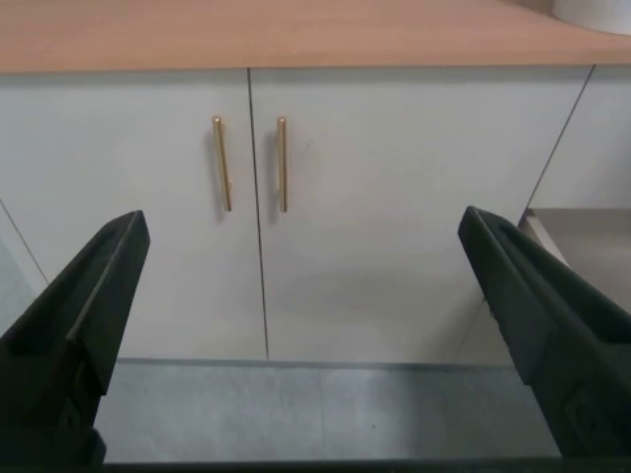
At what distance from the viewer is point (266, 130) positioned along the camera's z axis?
565 mm

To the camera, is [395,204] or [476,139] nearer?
[476,139]

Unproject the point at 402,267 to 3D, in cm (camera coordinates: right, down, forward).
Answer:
(15.1, 5.4, 76.4)

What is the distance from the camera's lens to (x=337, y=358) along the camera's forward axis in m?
0.97

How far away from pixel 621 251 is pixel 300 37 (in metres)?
0.75

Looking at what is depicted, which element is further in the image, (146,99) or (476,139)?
(476,139)

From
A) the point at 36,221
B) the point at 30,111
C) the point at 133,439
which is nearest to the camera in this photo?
the point at 30,111

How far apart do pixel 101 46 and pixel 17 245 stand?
15.30 inches

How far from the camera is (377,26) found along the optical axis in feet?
1.90

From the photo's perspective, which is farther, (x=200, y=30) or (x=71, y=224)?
(x=71, y=224)

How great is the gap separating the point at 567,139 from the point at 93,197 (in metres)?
0.67

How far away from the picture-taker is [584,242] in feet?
2.91

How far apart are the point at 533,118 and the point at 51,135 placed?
0.63 metres

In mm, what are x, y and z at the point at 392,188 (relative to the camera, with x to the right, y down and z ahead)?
(111, -70, 642)

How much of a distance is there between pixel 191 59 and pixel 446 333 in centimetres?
71.8

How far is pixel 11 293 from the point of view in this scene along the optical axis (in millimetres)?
699

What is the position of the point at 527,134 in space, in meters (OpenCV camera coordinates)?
(0.278, -0.134, 0.591)

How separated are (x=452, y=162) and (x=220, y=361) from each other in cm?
73.0

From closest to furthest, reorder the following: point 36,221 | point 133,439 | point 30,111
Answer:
point 30,111, point 36,221, point 133,439

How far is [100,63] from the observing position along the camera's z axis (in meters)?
0.48

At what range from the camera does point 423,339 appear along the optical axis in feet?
3.04

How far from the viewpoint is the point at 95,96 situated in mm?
517

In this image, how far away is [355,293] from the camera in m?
0.81
